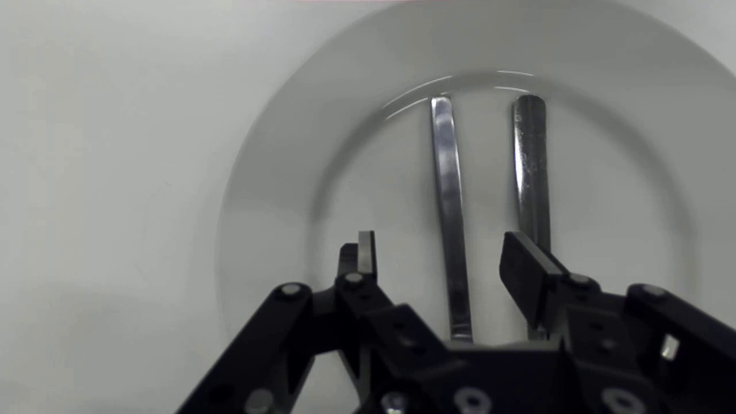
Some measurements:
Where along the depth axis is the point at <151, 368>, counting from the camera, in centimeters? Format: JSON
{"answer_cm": 20.2}
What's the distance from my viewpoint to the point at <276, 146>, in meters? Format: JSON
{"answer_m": 0.193}
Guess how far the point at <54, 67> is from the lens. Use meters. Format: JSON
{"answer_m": 0.234}
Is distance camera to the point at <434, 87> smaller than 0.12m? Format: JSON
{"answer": false}
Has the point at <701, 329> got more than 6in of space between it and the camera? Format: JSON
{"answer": false}
